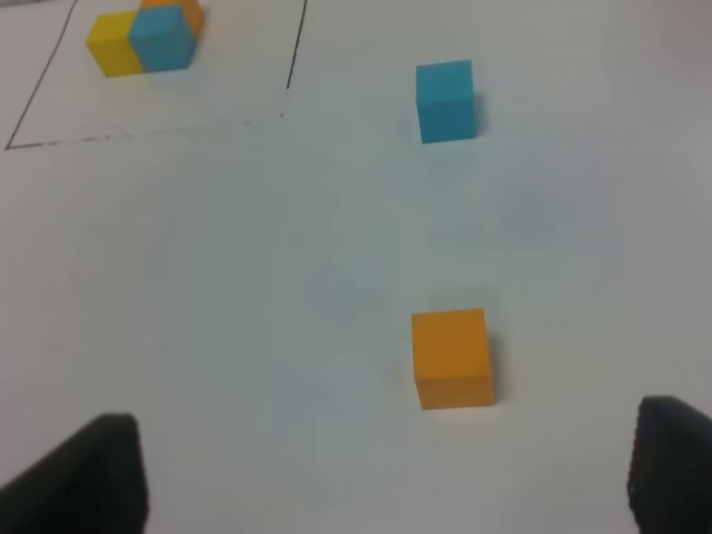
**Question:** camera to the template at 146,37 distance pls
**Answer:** 59.5 cm from the camera.

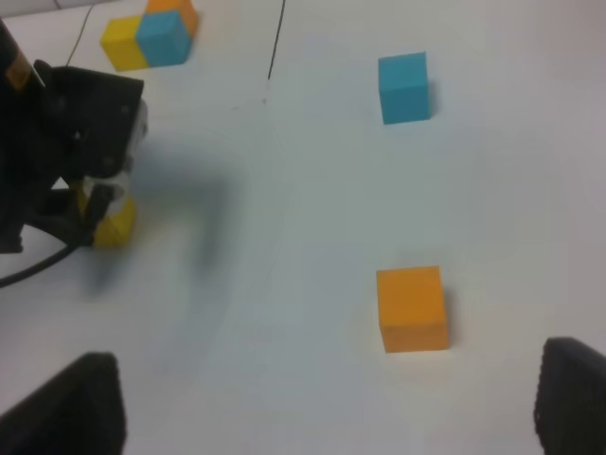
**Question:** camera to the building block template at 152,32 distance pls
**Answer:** 60.3 cm from the camera.

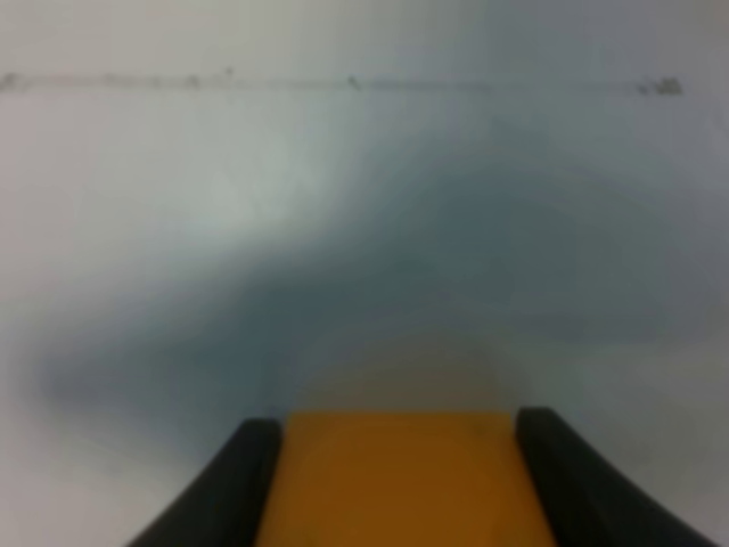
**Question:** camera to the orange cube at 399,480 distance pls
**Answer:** 10.1 cm from the camera.

